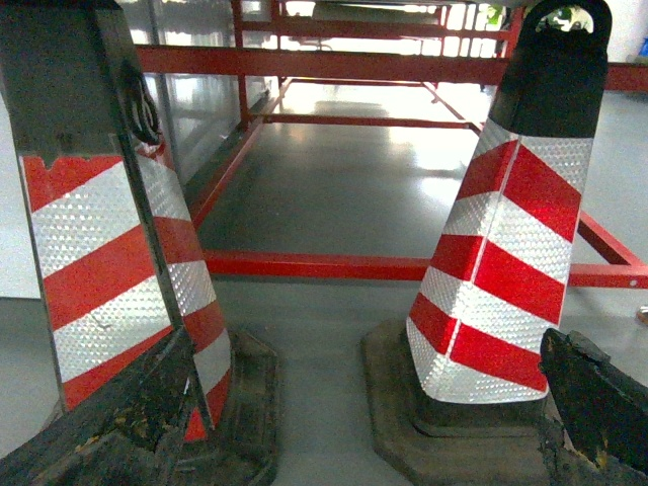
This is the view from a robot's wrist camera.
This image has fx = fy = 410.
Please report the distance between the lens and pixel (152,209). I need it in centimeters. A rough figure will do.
43 centimeters
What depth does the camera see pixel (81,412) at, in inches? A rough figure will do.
3 inches
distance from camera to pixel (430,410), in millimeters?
649 millimeters
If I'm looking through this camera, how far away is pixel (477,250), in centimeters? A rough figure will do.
54 centimeters
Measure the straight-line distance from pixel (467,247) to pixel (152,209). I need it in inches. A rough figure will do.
16 inches
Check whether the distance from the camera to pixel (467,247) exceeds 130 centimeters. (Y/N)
N
